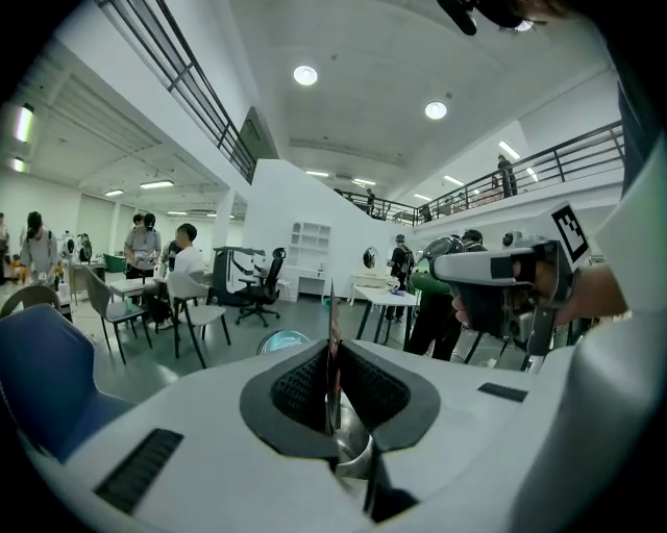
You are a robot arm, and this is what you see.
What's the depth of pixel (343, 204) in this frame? 4.30 m
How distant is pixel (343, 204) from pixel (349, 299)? 2.71 m
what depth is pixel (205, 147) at 1.83 m
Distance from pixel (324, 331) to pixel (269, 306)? 1.39 m
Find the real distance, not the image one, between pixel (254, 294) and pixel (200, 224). 6.81 m
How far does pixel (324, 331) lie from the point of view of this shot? 2.42 m
